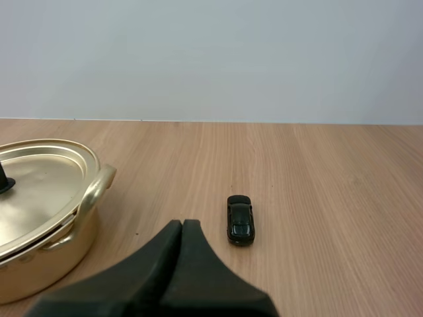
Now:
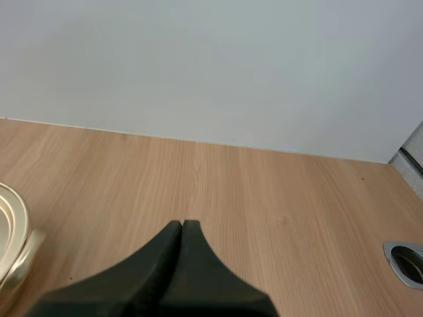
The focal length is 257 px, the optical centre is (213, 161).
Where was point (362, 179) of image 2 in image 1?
out of view
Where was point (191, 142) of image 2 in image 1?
[242, 124]
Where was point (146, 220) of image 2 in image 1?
[206, 186]
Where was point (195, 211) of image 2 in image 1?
[255, 176]
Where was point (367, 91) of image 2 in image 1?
out of view
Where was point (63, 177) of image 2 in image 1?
[124, 157]
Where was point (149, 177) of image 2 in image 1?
[204, 152]
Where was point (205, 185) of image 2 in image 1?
[262, 156]
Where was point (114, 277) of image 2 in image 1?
on the gripper
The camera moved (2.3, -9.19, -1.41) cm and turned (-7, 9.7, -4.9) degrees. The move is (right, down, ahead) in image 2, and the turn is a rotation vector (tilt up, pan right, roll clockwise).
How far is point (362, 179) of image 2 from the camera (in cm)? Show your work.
In image 1: out of view, so can't triangulate
Depth by eye ≈ 48.1 cm
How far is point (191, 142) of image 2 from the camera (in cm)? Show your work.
In image 1: (242, 124)
Lens distortion: small
With the camera's turn undone = (242, 124) rotated by (7, -9.7, 4.9) degrees = (203, 92)
Parallax in y = 92 − 142 = -50 px
Pixels from centre = 92 − 161 = -69 px
Depth = (focal length × move down − pixels from centre × move ahead) / parallax = (257 × (-9.19) − (-69) × (-1.41)) / (-50) = (-2361.83 − 97.29) / (-50) = -2459.12 / (-50) = 49.2 cm
